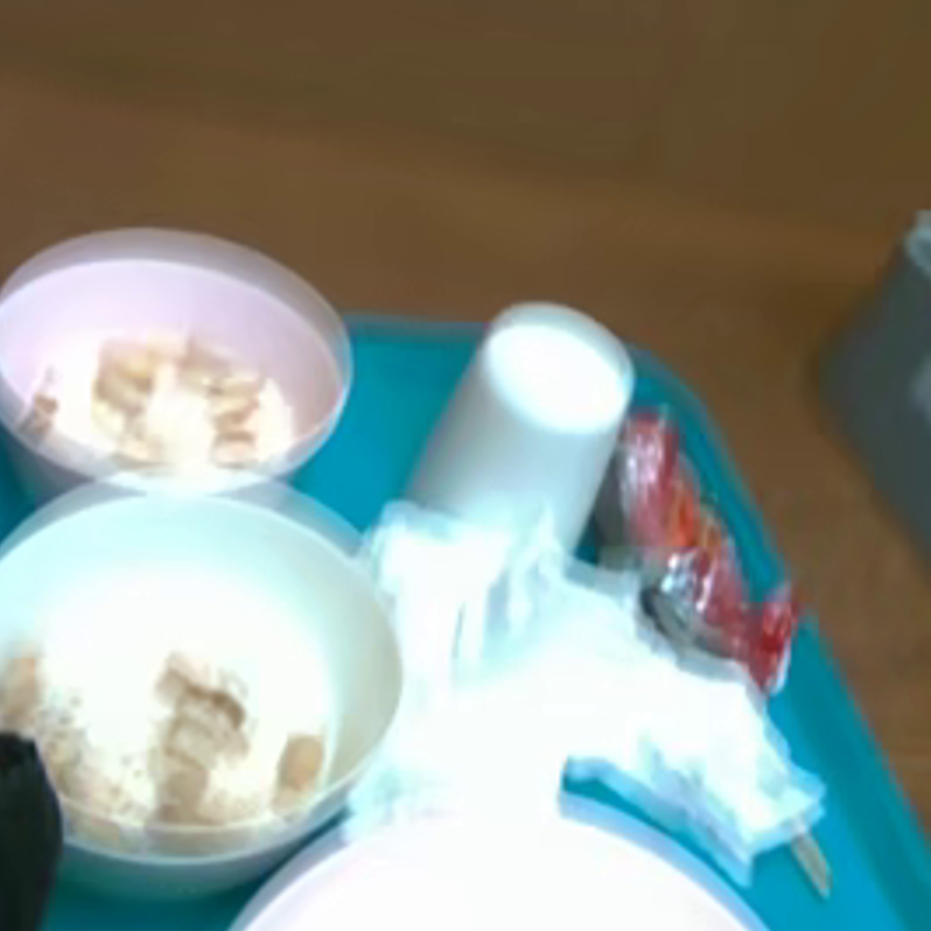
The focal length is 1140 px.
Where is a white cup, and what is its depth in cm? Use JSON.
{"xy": [512, 463], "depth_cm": 39.6}
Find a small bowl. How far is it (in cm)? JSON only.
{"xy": [239, 561], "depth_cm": 35.4}
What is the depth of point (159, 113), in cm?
58.6
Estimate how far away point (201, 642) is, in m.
0.35
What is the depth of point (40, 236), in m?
0.48
